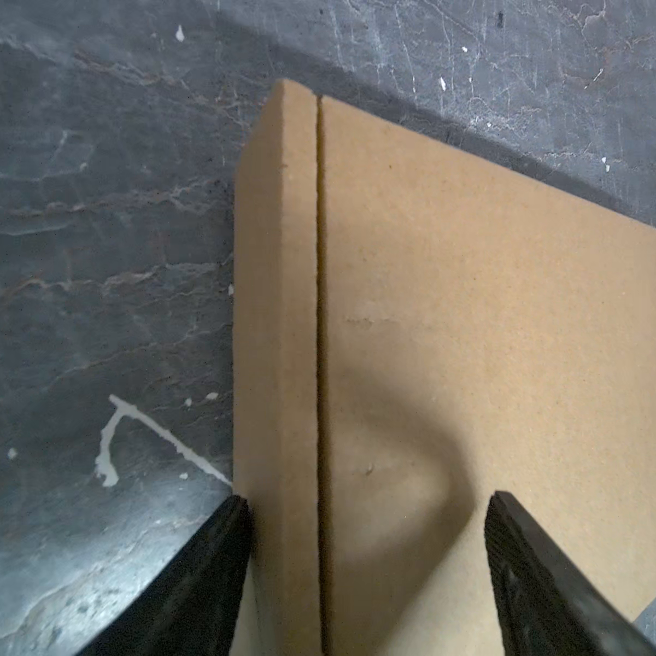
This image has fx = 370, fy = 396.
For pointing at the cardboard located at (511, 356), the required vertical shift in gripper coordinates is up.
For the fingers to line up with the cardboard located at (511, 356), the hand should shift 46 millimeters right.
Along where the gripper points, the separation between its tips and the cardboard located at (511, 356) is 37 millimeters.
